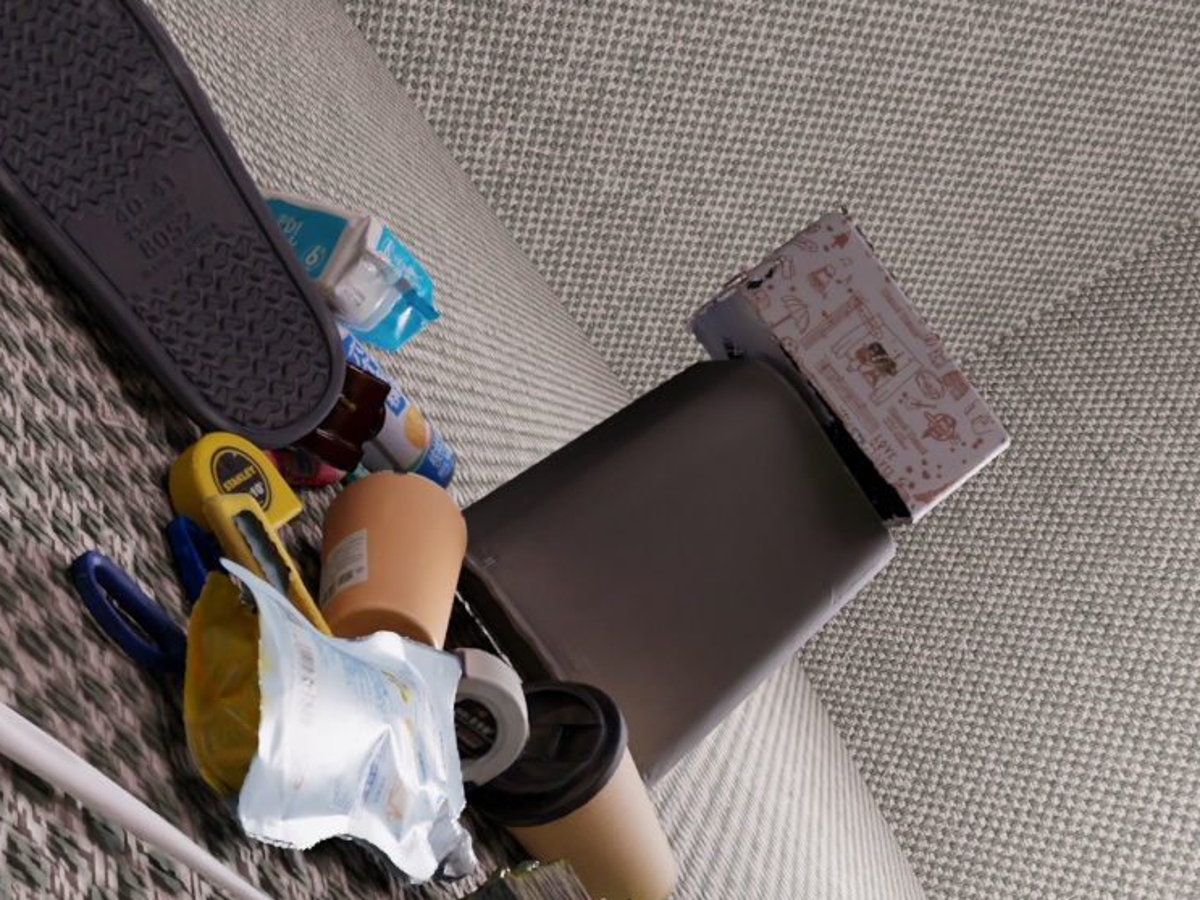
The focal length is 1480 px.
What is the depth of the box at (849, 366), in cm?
96.1
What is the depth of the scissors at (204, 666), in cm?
59.4
